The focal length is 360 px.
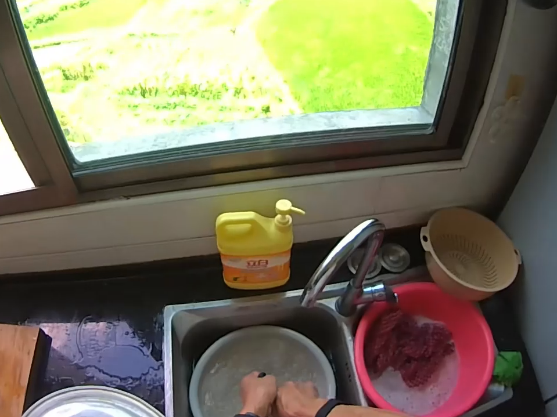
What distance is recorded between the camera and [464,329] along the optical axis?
778 millimetres

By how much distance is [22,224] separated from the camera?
0.630m

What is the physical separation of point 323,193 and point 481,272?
50.0 cm

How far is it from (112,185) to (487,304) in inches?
39.08

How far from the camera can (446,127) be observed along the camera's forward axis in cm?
71.4

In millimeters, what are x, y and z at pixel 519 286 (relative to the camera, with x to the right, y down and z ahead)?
(658, 205, 779)

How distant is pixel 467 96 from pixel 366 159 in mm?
271

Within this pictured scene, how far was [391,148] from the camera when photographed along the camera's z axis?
0.737 metres

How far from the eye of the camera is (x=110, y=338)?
0.697 meters

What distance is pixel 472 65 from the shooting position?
1.994 ft

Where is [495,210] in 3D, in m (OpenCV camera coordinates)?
(0.587, 0.007, 0.828)

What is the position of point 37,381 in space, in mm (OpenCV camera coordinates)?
(-524, 399, 592)

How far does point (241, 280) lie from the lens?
76.5cm

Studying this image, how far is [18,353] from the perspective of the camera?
0.602 meters

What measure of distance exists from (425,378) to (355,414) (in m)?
0.400

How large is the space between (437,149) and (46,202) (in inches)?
33.89

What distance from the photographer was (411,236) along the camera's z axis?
86.6cm
